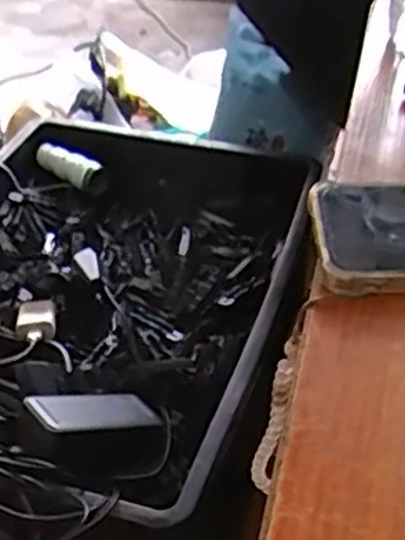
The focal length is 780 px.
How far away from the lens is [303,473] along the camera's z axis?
0.28m

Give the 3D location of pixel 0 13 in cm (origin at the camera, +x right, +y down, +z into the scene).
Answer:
(-56.2, -70.5, 230.4)

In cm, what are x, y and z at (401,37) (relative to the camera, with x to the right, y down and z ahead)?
(14.9, -17.1, 61.2)

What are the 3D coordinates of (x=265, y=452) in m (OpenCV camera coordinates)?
(0.035, 0.101, 0.419)

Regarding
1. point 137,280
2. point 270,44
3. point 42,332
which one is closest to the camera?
point 42,332

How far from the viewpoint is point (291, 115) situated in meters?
1.09

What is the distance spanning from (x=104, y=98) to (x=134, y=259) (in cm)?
43.5

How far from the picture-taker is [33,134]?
1.11 metres

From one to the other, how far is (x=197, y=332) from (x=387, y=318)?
51.0 centimetres

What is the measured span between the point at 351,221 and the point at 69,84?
0.80 meters

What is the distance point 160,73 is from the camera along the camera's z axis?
57.81 inches

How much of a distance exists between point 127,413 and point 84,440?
7.2 cm

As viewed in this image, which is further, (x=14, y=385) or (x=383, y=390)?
(x=14, y=385)

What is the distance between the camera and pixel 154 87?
1.45 m

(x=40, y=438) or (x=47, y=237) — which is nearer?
(x=40, y=438)

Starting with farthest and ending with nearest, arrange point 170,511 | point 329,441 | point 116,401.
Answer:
point 116,401
point 170,511
point 329,441

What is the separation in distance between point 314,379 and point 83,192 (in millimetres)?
792

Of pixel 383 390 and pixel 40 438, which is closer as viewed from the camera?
pixel 383 390

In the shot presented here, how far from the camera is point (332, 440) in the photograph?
0.30 meters

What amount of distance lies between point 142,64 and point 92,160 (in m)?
0.48

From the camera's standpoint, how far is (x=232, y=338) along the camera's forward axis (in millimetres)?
836

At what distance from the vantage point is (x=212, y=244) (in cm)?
97.9

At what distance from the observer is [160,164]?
1.08 metres
